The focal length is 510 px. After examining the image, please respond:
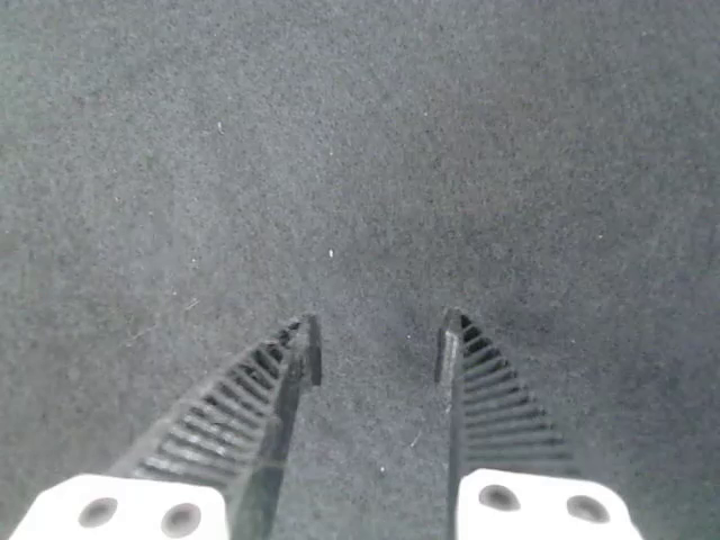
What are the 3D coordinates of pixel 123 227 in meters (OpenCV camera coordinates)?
(-0.068, -0.010, 0.152)

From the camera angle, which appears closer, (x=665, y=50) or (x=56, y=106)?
(x=665, y=50)

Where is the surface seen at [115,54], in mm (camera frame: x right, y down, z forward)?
(-69, -60, 150)

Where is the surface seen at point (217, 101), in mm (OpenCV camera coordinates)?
(-39, -46, 146)

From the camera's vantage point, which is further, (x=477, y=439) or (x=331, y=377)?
(x=331, y=377)

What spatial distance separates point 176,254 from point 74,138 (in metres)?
0.05

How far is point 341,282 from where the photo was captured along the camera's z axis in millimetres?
143

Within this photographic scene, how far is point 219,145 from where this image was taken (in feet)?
0.48

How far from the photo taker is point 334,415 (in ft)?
0.48

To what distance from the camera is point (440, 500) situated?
0.14 meters

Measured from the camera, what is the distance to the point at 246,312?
0.484ft

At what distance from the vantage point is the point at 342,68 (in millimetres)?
140

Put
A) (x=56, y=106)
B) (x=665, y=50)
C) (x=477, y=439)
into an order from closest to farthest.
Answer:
(x=477, y=439), (x=665, y=50), (x=56, y=106)

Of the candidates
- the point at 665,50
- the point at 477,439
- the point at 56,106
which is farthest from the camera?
the point at 56,106

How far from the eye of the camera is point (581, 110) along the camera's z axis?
0.13 metres

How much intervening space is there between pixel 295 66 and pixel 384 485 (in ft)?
0.39

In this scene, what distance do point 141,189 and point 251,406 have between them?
8.6 centimetres

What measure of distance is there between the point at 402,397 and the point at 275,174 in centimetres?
7.2

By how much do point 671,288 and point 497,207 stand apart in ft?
0.16

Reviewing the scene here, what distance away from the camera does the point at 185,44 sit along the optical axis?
0.15 meters

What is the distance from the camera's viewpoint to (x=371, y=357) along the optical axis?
143mm

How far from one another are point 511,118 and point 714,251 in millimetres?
60

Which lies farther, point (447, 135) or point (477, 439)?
point (447, 135)
